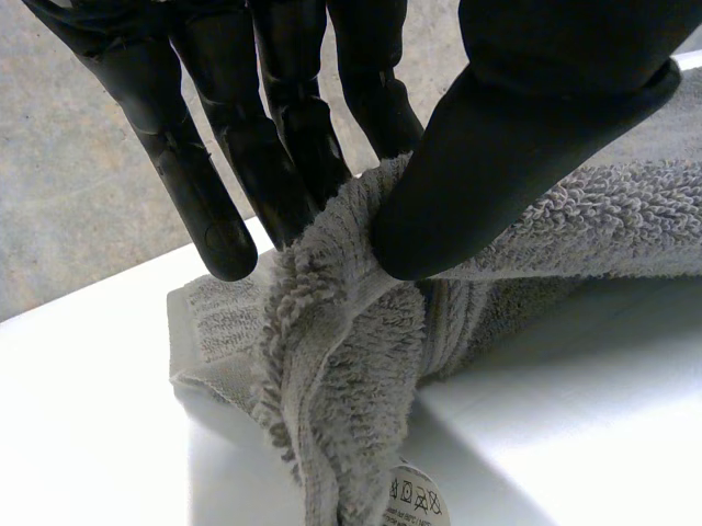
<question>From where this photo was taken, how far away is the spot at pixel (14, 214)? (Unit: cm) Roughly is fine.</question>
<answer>Estimated at 54 cm.</answer>
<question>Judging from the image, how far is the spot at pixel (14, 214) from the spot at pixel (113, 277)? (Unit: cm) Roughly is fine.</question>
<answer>My estimate is 14 cm.</answer>
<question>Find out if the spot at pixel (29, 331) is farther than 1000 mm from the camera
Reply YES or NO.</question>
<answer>NO</answer>
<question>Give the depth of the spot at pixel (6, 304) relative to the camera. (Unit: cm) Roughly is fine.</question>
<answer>Somewhere near 56 cm.</answer>
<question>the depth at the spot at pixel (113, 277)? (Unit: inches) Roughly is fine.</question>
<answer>Close to 23 in.</answer>
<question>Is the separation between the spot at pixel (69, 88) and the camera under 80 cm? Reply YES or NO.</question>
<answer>YES</answer>
